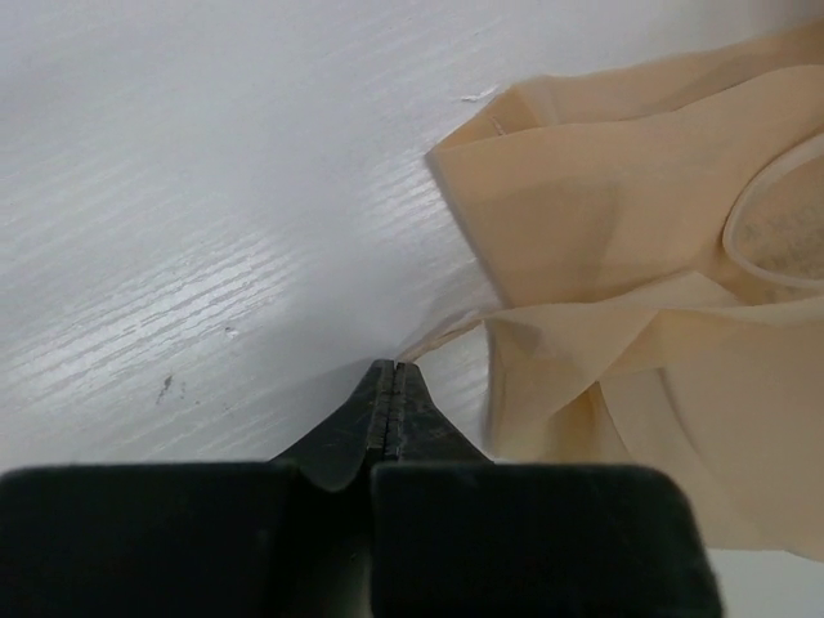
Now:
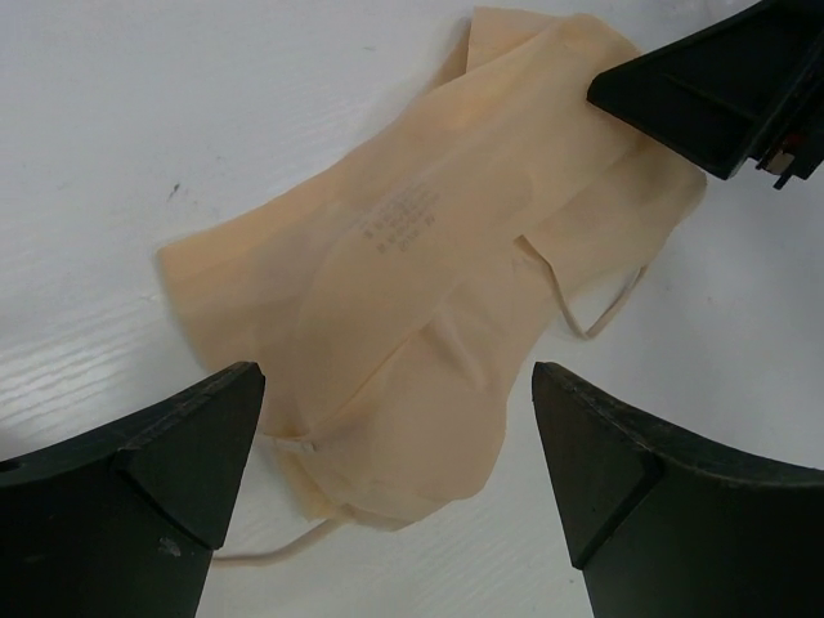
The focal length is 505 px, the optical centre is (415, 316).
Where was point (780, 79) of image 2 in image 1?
out of view
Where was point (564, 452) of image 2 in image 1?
on the gripper
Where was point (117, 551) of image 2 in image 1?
on the gripper
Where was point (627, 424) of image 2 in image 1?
on the gripper
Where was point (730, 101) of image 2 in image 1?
out of view
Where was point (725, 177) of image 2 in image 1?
moved
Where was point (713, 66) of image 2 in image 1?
out of view
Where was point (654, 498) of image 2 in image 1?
on the gripper
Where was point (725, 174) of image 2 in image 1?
moved
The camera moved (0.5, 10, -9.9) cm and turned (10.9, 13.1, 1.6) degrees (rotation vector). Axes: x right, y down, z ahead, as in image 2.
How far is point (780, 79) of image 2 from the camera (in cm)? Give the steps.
In image 1: out of view, so can't triangulate
Depth by eye: about 19.1 cm
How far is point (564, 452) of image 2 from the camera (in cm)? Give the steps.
In image 1: it moves with the camera, so can't triangulate
Depth by eye: about 12.1 cm
